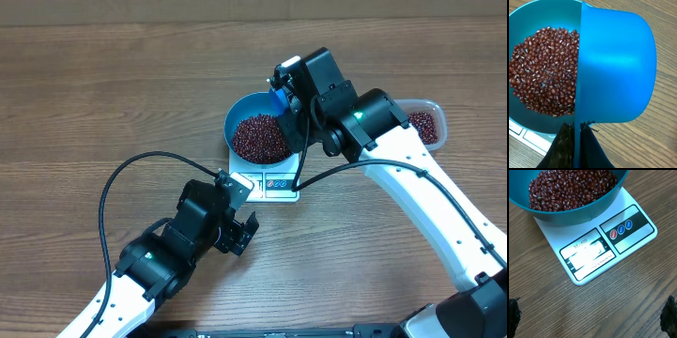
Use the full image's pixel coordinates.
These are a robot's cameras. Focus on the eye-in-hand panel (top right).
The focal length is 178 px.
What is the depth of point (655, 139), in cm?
30.4
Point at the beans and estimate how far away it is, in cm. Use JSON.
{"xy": [543, 72], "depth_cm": 25.8}
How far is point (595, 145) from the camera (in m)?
0.07
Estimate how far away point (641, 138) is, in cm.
30.3
